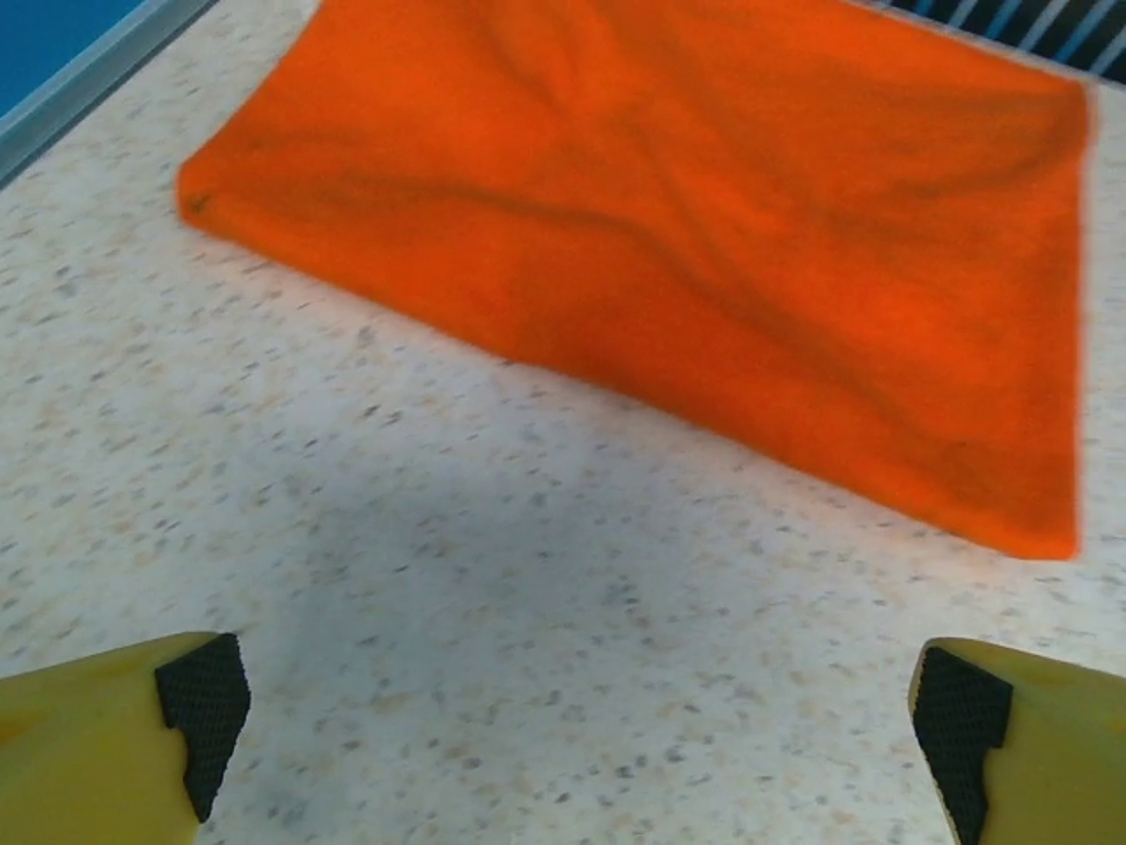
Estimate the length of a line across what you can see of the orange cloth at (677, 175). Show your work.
Physical size ~ 26.1 cm
Opposite edges: (307, 30), (1077, 332)
Size in the image = sqrt((1077 - 307)**2 + (332 - 30)**2) = 827 px
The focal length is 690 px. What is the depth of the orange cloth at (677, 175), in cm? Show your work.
Distance from the camera = focal length * physical size / size in the image = 690 * 26.1 / 827 = 21.8 cm
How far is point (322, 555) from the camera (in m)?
0.168
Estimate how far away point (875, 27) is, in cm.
27.7
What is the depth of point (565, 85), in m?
0.241
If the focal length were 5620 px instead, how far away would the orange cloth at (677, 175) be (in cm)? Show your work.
Distance from the camera = focal length * physical size / size in the image = 5620 * 26.1 / 827 = 177.4 cm
